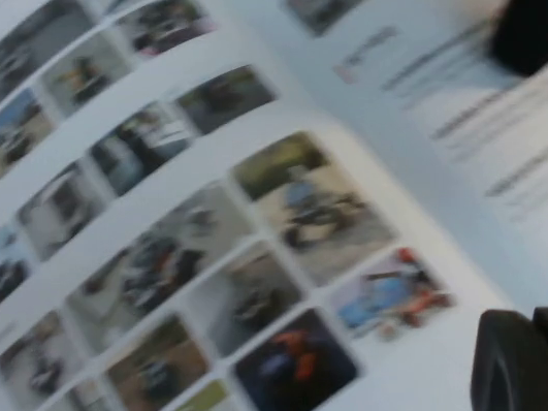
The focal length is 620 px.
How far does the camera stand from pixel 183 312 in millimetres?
245

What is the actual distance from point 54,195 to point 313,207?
0.383 feet

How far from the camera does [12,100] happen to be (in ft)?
0.989

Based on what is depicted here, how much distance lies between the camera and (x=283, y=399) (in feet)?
0.744

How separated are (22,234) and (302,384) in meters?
0.142

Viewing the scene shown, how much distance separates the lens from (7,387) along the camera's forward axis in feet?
0.865

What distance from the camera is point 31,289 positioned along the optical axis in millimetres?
270

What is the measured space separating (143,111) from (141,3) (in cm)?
6.2

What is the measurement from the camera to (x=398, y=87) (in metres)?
0.271

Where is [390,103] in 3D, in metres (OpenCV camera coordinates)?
(0.051, -0.044, 0.271)

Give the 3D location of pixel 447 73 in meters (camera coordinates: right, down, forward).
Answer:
(0.074, -0.057, 0.267)

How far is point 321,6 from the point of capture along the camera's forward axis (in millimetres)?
290

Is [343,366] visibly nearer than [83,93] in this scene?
Yes

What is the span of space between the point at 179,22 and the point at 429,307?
0.176m

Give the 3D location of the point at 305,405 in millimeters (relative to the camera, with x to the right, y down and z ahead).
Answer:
(11, 72, 225)

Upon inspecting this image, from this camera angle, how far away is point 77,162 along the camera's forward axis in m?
0.280

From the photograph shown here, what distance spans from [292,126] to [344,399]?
0.376ft

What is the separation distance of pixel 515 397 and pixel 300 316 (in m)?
0.155

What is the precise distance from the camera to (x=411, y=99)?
26.8cm
